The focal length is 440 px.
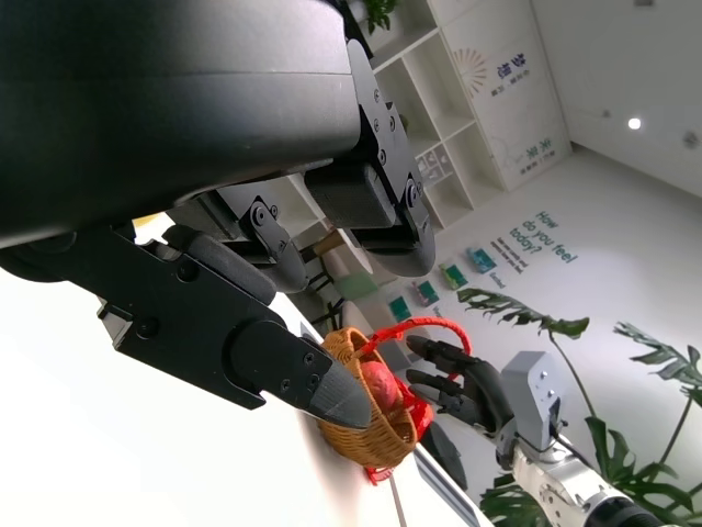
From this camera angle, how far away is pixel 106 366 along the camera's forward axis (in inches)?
11.45

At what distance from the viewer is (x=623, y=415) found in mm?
2452

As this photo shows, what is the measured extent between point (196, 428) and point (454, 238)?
13.104 feet

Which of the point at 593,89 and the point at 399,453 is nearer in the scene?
the point at 399,453

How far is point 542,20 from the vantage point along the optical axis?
11.112 feet

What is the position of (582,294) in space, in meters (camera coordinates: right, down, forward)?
(1.606, 0.222, 3.071)

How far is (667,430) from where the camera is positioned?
2.306m

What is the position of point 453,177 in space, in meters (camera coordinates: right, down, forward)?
(0.955, -0.854, 4.301)

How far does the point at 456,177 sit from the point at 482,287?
1.243 m

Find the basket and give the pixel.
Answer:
(369, 434)

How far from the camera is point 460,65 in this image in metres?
3.548

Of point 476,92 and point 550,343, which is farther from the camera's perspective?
point 476,92

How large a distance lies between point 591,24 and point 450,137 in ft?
4.443

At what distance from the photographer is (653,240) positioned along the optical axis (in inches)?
120.52

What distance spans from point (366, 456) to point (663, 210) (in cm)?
352.9

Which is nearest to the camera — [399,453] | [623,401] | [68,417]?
[68,417]

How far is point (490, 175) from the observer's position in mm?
4273

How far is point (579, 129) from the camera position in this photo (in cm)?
382.7
